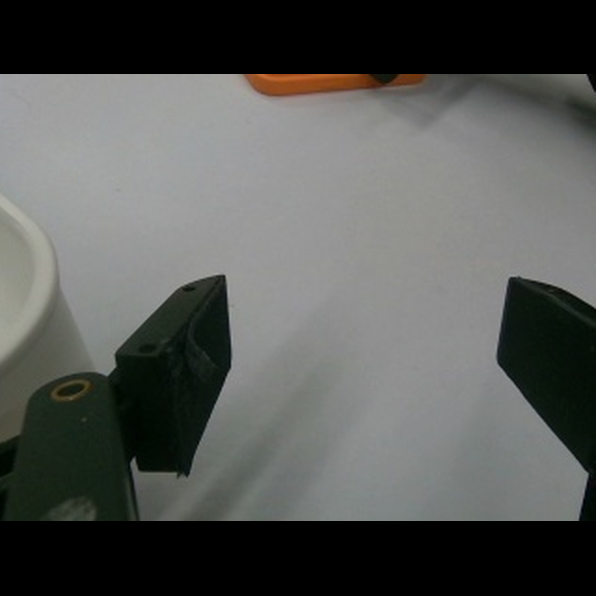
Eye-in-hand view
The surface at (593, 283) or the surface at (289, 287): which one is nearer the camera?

That would be the surface at (289, 287).

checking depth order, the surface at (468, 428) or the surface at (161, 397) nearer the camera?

The surface at (161, 397), it seems.

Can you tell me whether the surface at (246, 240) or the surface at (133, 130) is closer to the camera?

The surface at (246, 240) sits closer.

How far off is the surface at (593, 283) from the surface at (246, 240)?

Somewhere around 7.9 in.

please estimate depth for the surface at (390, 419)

Its depth is about 6.4 in.

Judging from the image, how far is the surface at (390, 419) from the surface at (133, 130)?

Straight line: 8.3 in.

